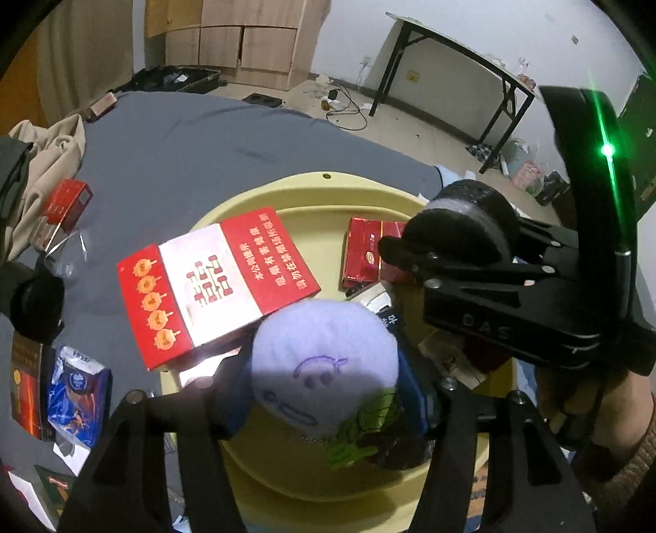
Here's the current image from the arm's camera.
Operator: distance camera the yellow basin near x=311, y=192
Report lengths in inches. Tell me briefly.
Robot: Roughly 7.3 inches from the viewpoint.
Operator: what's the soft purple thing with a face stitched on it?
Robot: it's a plush toy.
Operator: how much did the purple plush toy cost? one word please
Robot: unknown
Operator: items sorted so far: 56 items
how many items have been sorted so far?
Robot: 56 items have been sorted so far.
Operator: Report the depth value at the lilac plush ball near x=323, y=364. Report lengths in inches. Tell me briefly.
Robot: 3.5 inches or so.
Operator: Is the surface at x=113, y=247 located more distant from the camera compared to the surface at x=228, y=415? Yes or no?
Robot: yes
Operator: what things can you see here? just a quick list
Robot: yellow basin, purple plush, red and white box, blue packet, black gripper, table
